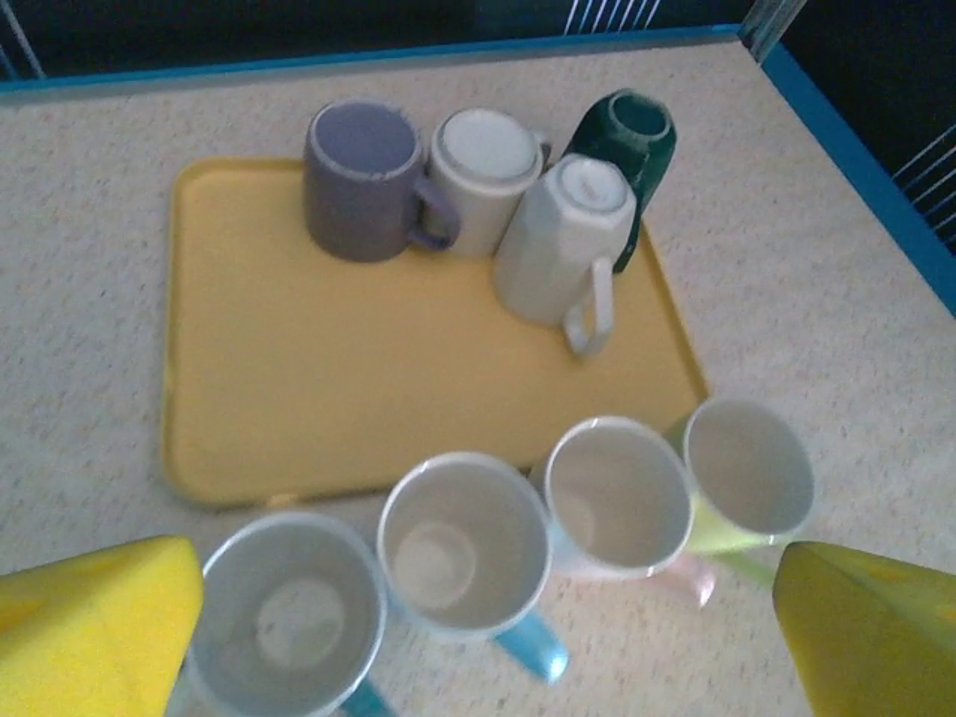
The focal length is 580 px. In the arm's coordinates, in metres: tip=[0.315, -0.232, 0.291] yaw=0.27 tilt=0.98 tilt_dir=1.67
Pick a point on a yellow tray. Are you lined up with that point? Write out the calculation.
Yellow tray: pixel (323, 372)
Where the gripper would land if lowered vertically: (386, 628)
Error right in the picture: about -0.048 m
Error up in the picture: about 0.163 m
Picture right, in the arm's axes = (cos(yaw), sin(yaw)) = (cos(0.27), sin(0.27)) = (0.964, 0.267)
Picture up, in the arm's axes = (-sin(yaw), cos(yaw)) = (-0.267, 0.964)
Move = error right * picture right + error up * picture up = -0.048 * (0.964, 0.267) + 0.163 * (-0.267, 0.964) = (-0.090, 0.144) m
Target = tip + move = (0.315, -0.232) + (-0.090, 0.144) = (0.225, -0.088) m
Length of the move = sqrt((-0.090)^2 + 0.144^2) = 0.170 m
Lined up (within 0.02 m)? 0.170 >= 0.02, so no
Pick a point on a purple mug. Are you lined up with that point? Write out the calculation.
Purple mug: pixel (369, 187)
Where the gripper would land if lowered vertically: (386, 628)
Error right in the picture: about -0.031 m
Error up in the picture: about 0.259 m
Picture right, in the arm's axes = (cos(yaw), sin(yaw)) = (cos(0.27), sin(0.27)) = (0.964, 0.267)
Picture up, in the arm's axes = (-sin(yaw), cos(yaw)) = (-0.267, 0.964)
Move = error right * picture right + error up * picture up = -0.031 * (0.964, 0.267) + 0.259 * (-0.267, 0.964) = (-0.099, 0.241) m
Target = tip + move = (0.315, -0.232) + (-0.099, 0.241) = (0.216, 0.009) m
Length of the move = sqrt((-0.099)^2 + 0.241^2) = 0.261 m
Lined up (within 0.02 m)? 0.261 >= 0.02, so no
